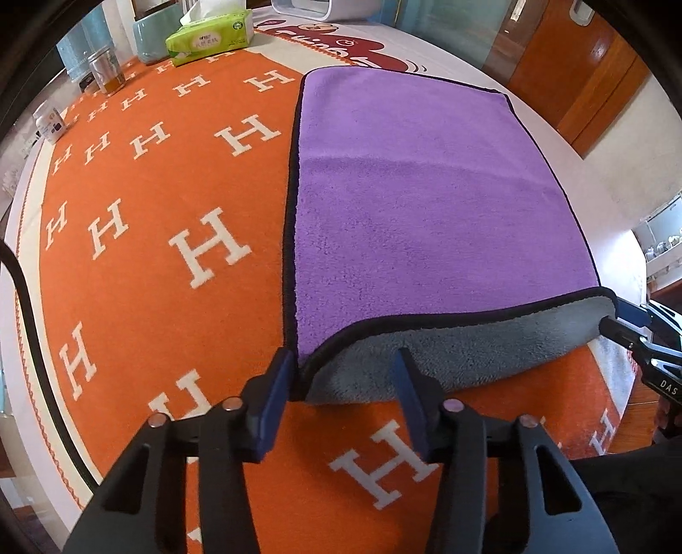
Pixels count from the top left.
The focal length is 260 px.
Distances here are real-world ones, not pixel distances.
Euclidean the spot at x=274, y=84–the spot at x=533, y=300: 321 mm
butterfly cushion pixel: not in frame
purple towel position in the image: x=426, y=199
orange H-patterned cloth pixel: x=171, y=213
